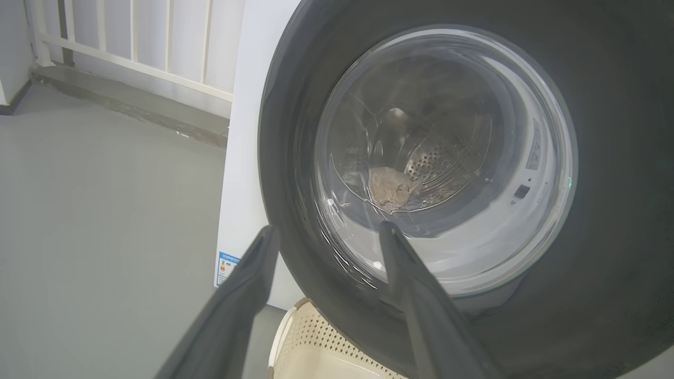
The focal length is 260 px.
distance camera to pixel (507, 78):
329 mm
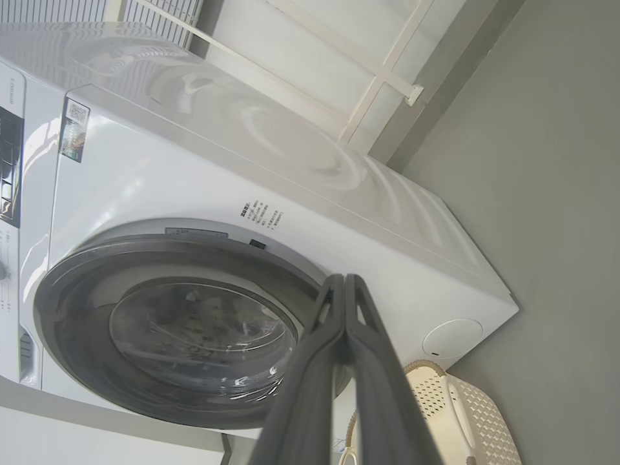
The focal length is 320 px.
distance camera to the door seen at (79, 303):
426 mm
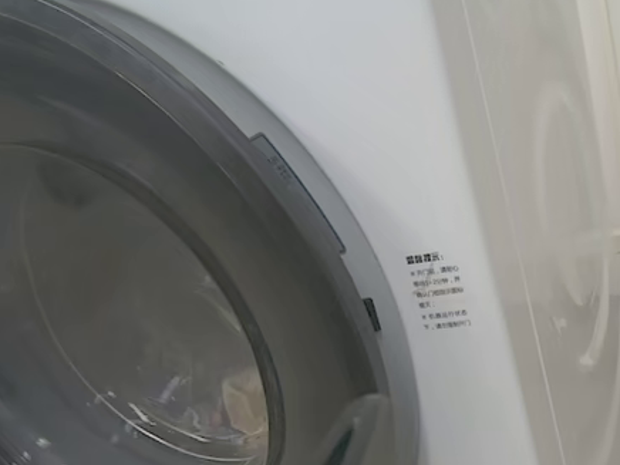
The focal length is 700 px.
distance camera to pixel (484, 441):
386 mm
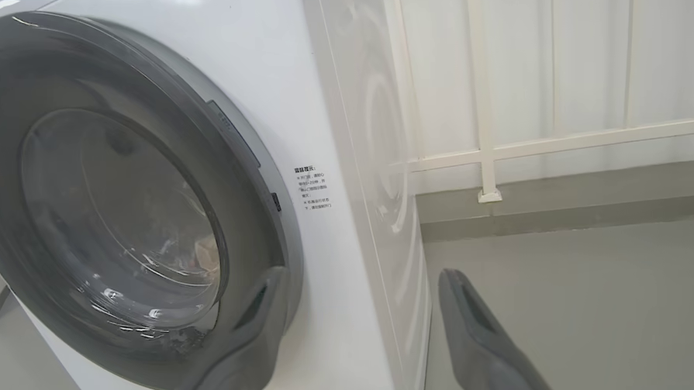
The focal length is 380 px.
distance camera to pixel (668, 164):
1030 mm
